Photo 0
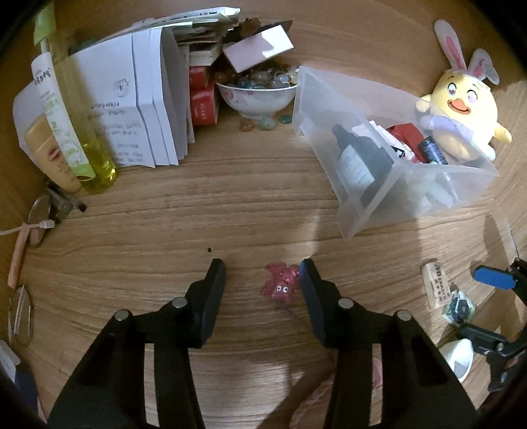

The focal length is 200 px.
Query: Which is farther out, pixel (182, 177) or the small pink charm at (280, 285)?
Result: That's pixel (182, 177).
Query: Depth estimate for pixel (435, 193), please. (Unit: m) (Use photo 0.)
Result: Around 0.120 metres.
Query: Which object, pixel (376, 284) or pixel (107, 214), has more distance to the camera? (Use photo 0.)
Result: Farther: pixel (107, 214)
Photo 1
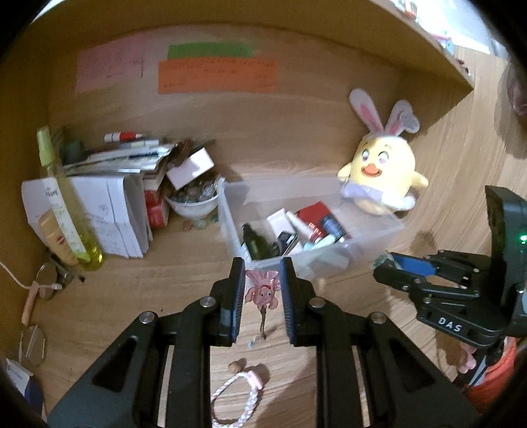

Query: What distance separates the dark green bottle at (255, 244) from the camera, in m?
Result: Around 0.268 metres.
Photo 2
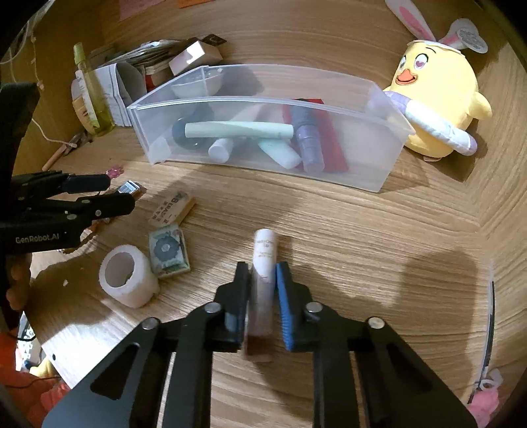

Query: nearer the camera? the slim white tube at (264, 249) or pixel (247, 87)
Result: The slim white tube at (264, 249) is closest.
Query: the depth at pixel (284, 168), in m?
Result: 0.181 metres from the camera.
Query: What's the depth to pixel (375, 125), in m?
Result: Maybe 0.118 metres.
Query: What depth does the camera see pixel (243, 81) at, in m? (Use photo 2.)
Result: 0.248 metres from the camera.
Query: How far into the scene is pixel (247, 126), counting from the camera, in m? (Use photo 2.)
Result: It's about 0.152 metres away.
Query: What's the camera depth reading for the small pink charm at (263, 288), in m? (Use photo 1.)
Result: Roughly 0.118 metres.
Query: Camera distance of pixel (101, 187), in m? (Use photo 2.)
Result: It's about 0.167 metres away.
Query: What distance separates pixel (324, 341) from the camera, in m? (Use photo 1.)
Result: 0.052 metres, roughly.
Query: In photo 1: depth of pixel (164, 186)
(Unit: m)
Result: That's 0.302 metres.
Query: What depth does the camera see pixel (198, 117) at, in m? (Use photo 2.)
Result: 0.152 metres or so.
